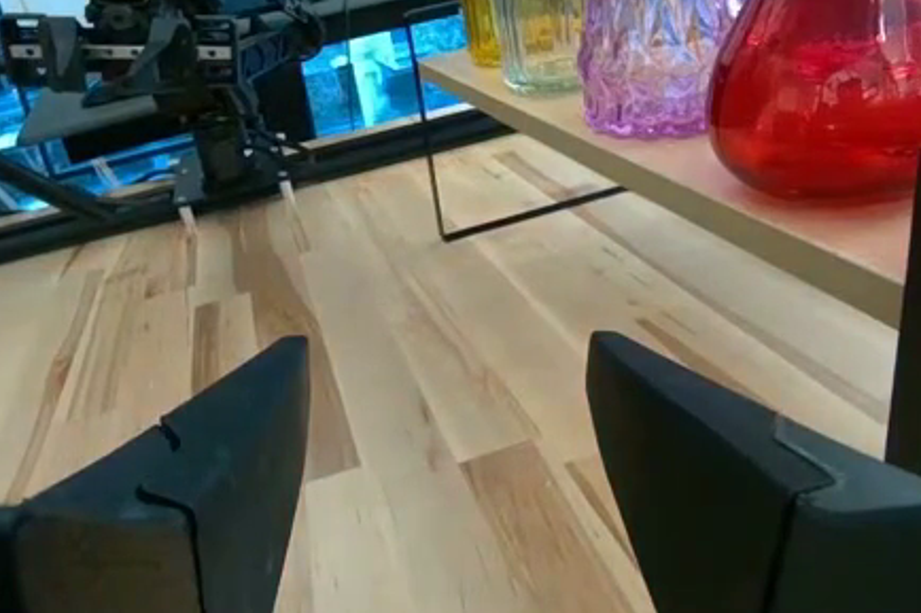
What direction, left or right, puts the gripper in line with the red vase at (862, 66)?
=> right
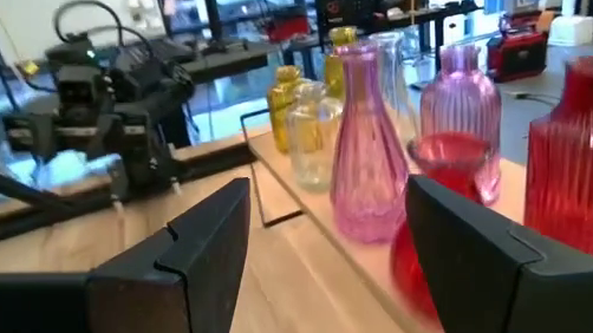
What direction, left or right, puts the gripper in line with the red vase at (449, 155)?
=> right
